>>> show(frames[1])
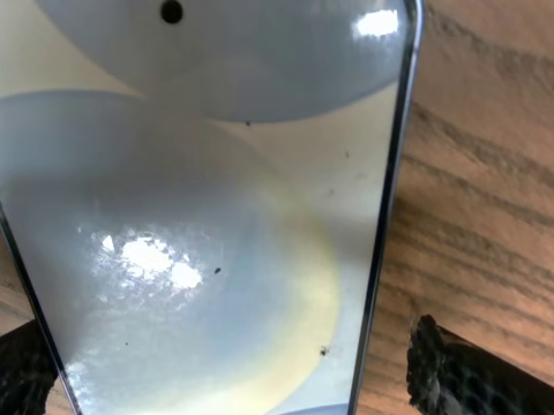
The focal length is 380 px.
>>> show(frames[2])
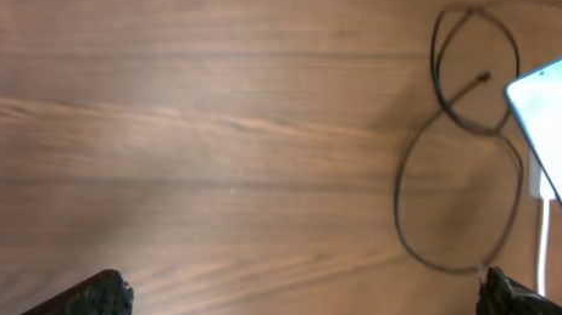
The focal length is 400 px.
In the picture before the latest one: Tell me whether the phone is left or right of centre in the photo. left
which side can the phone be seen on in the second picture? right
